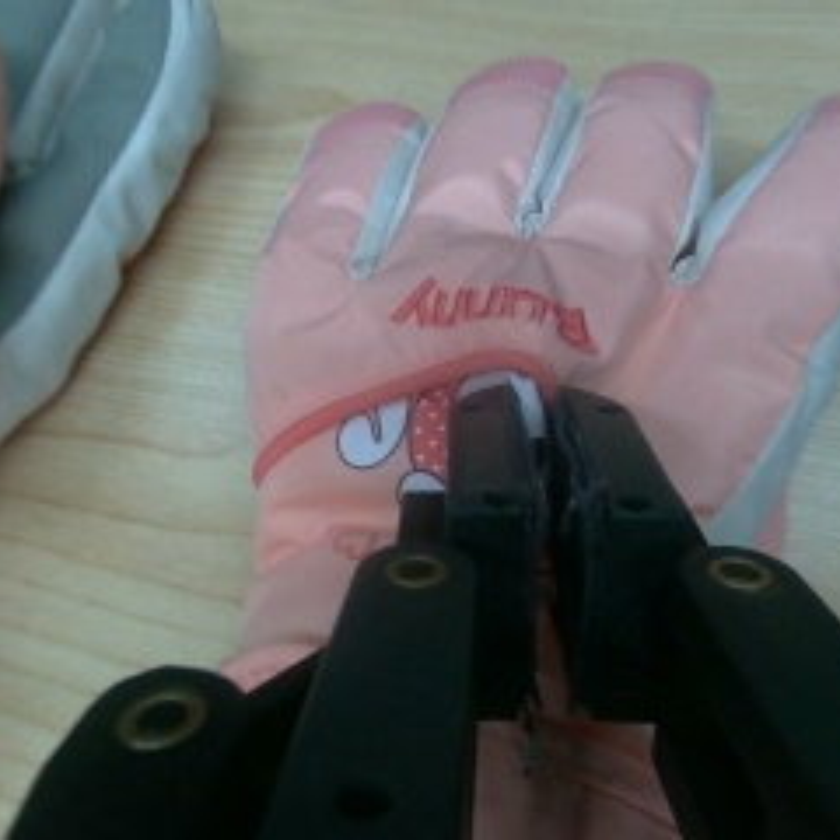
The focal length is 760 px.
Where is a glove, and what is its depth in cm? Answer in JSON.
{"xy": [512, 239], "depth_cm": 12.1}
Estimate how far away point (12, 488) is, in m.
0.15
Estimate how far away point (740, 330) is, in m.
0.11
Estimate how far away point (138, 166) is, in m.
0.15
